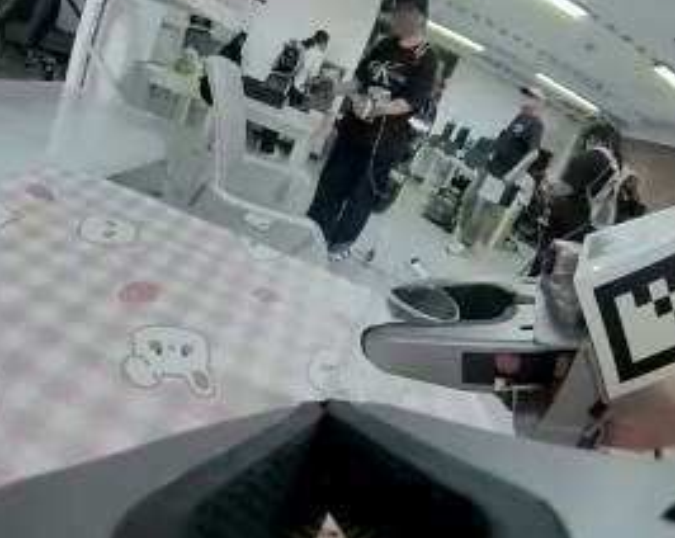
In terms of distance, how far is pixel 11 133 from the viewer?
56.4cm

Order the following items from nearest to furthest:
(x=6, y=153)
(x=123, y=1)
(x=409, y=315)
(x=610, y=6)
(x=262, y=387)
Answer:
(x=409, y=315) < (x=262, y=387) < (x=6, y=153) < (x=123, y=1) < (x=610, y=6)

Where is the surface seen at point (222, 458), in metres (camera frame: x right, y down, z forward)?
(-0.025, 0.043, 0.081)

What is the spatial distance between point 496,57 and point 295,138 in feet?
13.314

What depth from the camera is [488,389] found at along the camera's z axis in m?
0.202

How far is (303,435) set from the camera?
0.333 feet

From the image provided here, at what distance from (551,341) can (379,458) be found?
134mm

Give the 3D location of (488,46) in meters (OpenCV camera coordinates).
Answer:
(1.946, -2.724, 4.129)

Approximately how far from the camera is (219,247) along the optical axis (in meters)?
0.525

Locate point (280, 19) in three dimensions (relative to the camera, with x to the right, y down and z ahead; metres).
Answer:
(-0.657, -2.936, 3.866)

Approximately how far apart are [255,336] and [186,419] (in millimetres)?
134

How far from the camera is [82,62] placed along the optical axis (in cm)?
117.5

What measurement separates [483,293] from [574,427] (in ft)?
0.365

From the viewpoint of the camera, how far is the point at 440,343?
0.206 meters

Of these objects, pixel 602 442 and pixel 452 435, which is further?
pixel 602 442

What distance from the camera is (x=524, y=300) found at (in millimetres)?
241

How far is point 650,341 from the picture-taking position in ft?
0.506

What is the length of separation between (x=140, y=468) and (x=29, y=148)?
74.0 cm

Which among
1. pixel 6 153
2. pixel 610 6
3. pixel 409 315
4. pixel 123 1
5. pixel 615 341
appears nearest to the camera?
pixel 615 341

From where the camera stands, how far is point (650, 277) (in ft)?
0.495

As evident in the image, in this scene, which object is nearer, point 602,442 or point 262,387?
point 602,442

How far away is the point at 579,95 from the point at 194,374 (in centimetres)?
559.2

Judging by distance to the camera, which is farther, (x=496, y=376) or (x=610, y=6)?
(x=610, y=6)
